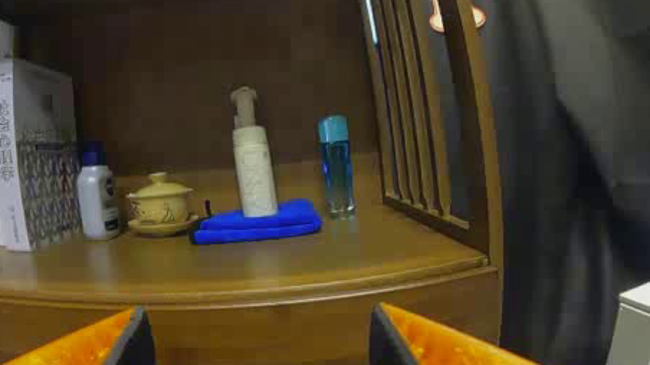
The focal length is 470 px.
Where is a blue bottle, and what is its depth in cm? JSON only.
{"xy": [337, 157], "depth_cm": 58.3}
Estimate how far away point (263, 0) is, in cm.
70.2
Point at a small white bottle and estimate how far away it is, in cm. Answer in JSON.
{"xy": [248, 135], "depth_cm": 60.0}
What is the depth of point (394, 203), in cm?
59.0
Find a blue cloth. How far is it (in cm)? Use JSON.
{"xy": [298, 222], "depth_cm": 50.1}
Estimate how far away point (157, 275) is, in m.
0.37
